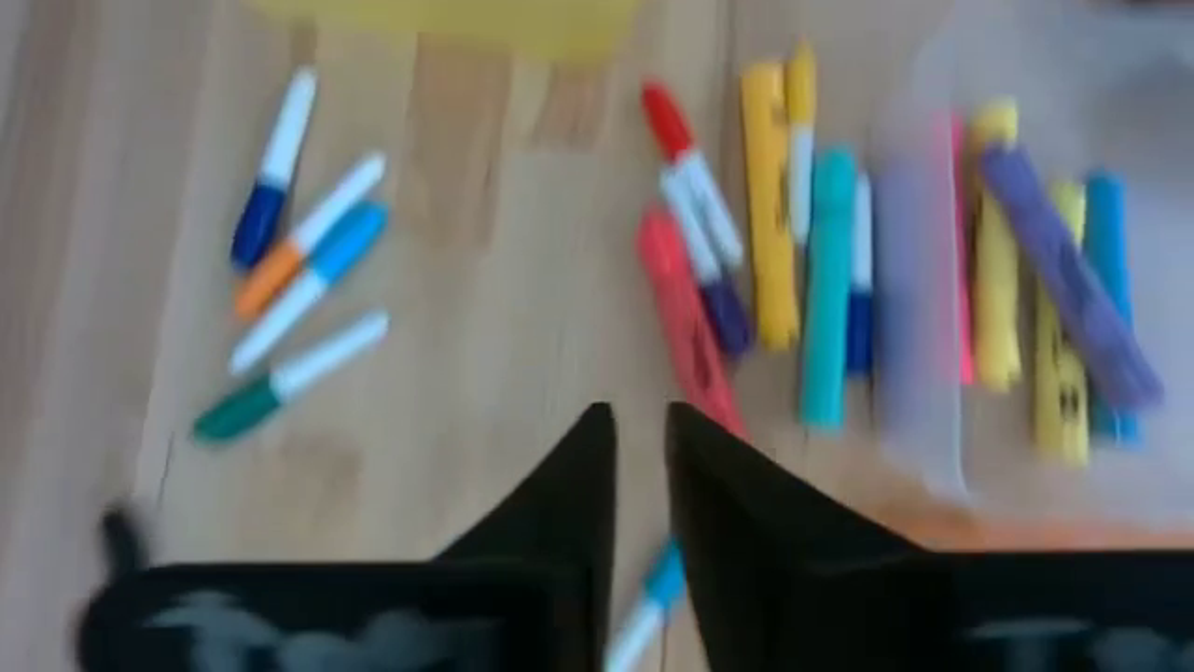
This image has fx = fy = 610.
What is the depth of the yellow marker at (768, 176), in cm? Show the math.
Physical span ≈ 12.7 cm
Edges: (761, 64), (779, 349)
Span in the image = sqrt((779 - 761)^2 + (349 - 64)^2) = 286 px
Depth = focal length * physical span / span in the image = 610 * 12.7 / 286 = 27.1 cm
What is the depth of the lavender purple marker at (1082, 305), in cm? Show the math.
Physical span ≈ 12.2 cm
Edges: (992, 148), (1141, 406)
Span in the image = sqrt((1141 - 992)^2 + (406 - 148)^2) = 298 px
Depth = focal length * physical span / span in the image = 610 * 12.2 / 298 = 25.0 cm
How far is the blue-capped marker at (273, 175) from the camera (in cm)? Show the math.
Physical span ≈ 9.2 cm
Edges: (242, 270), (309, 70)
Span in the image = sqrt((309 - 242)^2 + (270 - 70)^2) = 211 px
Depth = focal length * physical span / span in the image = 610 * 9.2 / 211 = 26.6 cm
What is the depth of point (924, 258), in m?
0.257
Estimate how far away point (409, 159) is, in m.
0.265
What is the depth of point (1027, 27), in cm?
28.9
